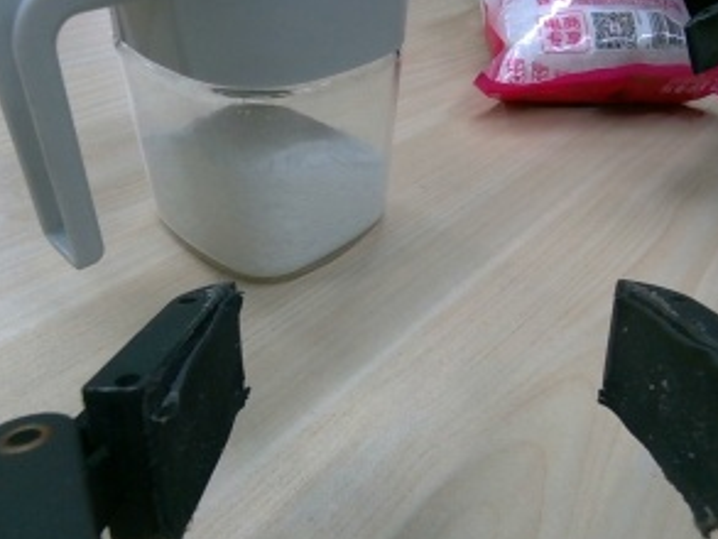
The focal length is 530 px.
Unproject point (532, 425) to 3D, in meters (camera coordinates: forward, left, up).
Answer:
(0.143, -0.048, -0.042)

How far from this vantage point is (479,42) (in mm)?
360

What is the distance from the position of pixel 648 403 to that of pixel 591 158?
0.198m

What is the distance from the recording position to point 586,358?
0.160m

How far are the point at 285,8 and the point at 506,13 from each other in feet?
0.684

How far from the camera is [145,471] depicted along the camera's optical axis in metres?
0.067

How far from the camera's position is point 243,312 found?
16.8 cm

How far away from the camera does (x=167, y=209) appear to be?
0.178m

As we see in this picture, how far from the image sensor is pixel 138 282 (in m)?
0.175

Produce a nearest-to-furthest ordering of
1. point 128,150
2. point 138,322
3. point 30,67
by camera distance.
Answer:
point 30,67
point 138,322
point 128,150

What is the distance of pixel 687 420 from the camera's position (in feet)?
0.239

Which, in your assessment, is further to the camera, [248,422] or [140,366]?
[248,422]

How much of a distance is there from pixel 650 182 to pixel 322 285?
16.5cm

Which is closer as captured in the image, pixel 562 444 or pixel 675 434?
pixel 675 434

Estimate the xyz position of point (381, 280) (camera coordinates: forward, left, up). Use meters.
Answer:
(0.181, -0.008, -0.004)

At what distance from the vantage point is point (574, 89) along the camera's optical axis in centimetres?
27.3

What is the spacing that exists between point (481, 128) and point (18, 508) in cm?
25.3

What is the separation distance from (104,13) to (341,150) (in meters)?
0.287

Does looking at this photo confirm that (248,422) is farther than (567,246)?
No

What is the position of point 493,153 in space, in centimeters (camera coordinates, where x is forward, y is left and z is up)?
(25.0, -6.4, 5.5)

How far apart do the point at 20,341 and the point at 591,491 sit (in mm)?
161

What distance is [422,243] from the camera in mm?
197

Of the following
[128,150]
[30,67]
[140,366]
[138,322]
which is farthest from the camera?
[128,150]
